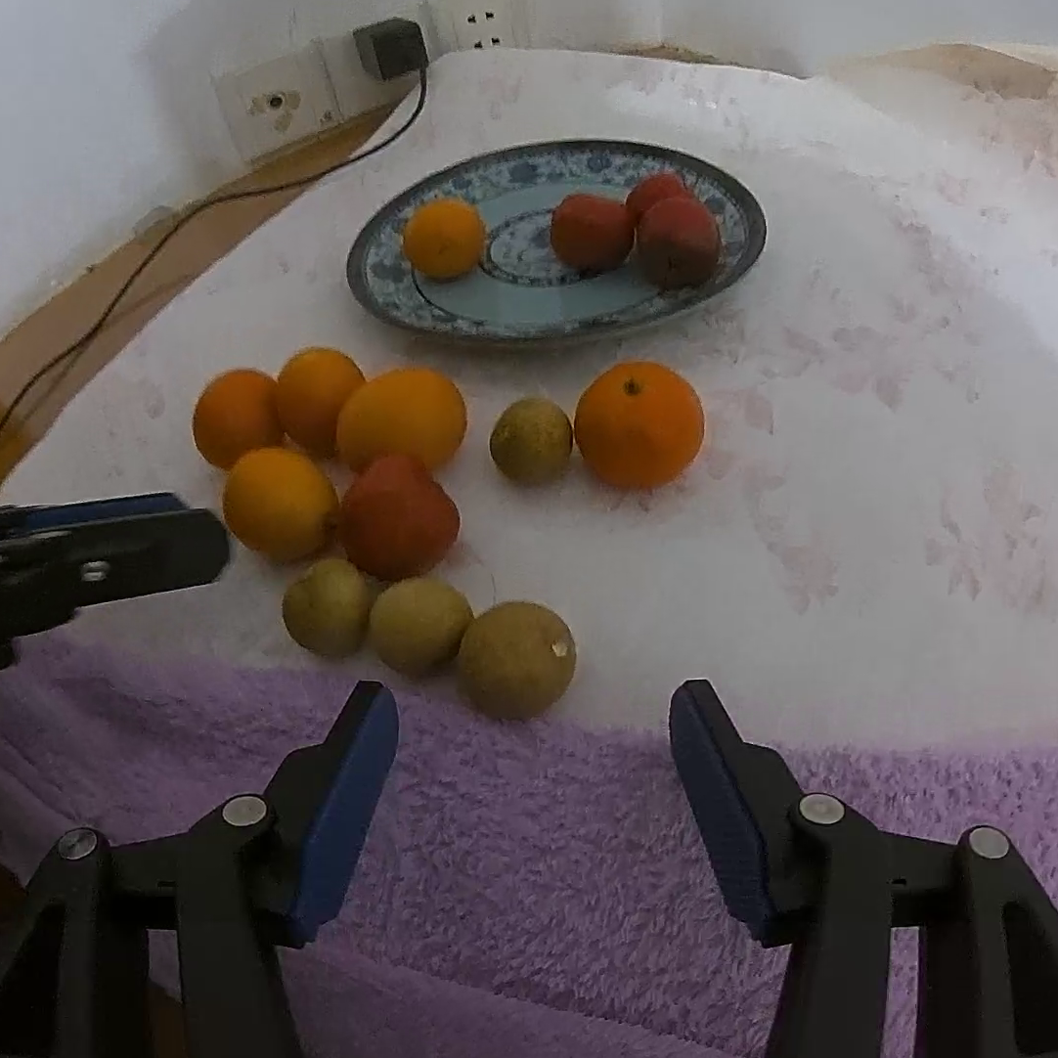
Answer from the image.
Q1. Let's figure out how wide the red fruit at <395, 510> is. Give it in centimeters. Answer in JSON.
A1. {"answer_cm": 3.1}

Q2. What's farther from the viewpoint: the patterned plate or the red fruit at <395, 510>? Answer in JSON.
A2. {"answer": "patterned plate"}

